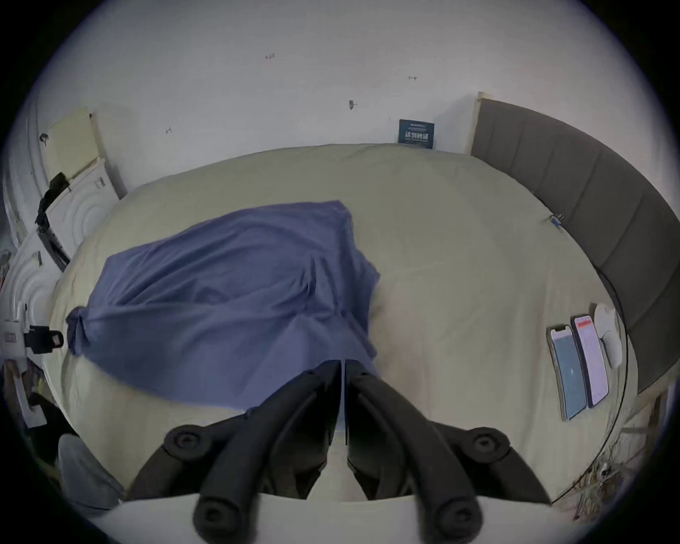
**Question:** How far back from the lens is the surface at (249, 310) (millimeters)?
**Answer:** 218 mm

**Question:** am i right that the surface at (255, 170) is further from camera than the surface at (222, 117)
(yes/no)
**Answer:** no

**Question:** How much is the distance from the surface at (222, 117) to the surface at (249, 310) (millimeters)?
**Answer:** 1009 mm

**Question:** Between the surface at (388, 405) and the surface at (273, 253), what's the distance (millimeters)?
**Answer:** 253 mm

